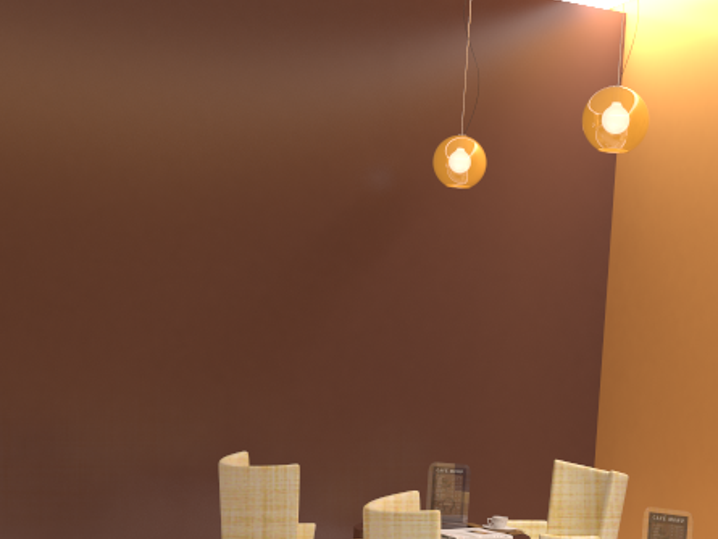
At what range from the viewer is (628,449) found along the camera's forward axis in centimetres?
854

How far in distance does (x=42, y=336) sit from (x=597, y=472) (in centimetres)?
300

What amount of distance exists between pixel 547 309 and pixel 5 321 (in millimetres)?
3258

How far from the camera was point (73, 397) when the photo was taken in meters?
7.62

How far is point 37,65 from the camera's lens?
24.8 ft

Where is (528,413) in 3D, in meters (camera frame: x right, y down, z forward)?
(1.05, 0.89, 8.78)

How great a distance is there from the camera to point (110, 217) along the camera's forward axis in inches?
305

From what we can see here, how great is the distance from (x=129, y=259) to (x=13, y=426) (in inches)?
42.1

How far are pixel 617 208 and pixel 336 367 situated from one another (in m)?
2.09

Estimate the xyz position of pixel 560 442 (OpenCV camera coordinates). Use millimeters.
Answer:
(1258, 1081, 8846)

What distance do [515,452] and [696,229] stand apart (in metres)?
1.80

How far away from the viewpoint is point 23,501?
7.45 meters

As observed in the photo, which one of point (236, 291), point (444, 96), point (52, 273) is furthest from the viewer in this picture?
point (444, 96)

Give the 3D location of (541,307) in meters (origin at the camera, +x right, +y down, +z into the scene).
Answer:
(1.13, 0.23, 8.84)

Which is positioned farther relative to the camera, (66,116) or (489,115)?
(489,115)

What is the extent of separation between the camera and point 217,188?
8061 millimetres

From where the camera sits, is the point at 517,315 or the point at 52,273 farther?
the point at 517,315

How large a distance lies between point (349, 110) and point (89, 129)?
1.52 metres

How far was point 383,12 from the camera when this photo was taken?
28.0 feet

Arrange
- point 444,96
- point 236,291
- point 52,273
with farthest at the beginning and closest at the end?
point 444,96 > point 236,291 > point 52,273

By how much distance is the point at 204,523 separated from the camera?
26.1 ft

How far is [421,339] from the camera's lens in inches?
337

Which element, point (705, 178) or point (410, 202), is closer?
point (705, 178)
